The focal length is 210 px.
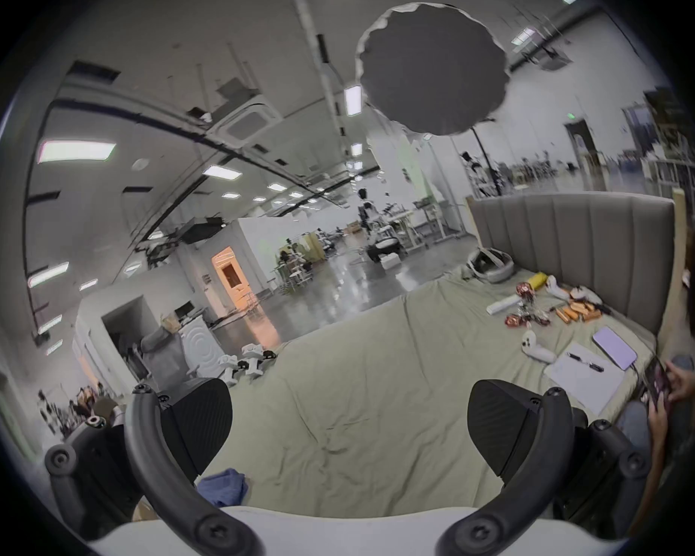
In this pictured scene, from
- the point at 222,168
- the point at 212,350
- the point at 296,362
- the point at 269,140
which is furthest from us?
the point at 269,140

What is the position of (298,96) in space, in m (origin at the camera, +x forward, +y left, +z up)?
(4.612, 1.417, 5.238)

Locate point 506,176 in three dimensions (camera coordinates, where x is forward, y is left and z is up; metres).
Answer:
(6.297, -6.255, 4.036)

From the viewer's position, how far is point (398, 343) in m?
0.822

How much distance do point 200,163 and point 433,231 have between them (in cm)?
672.6

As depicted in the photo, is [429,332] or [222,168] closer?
[429,332]

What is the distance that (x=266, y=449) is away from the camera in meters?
0.528

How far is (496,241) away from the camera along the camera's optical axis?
0.945 m

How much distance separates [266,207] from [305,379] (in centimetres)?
777.2

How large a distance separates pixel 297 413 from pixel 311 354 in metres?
0.416

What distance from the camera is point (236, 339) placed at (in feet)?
13.189

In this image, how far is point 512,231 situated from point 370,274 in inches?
126.78

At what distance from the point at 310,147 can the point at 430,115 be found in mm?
7704

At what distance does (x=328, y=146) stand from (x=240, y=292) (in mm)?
6436

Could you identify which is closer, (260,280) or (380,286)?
(380,286)

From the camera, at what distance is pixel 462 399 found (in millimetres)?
446

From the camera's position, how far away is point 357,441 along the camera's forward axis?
47.0 centimetres

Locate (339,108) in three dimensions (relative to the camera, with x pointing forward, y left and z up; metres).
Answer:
(5.486, 0.269, 5.474)

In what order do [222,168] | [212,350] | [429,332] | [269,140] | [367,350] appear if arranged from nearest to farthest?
[429,332] < [367,350] < [212,350] < [222,168] < [269,140]

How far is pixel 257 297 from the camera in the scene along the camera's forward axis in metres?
7.090

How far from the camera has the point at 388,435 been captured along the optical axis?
45.2 cm

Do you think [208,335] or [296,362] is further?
[208,335]

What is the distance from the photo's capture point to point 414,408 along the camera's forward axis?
0.498 meters
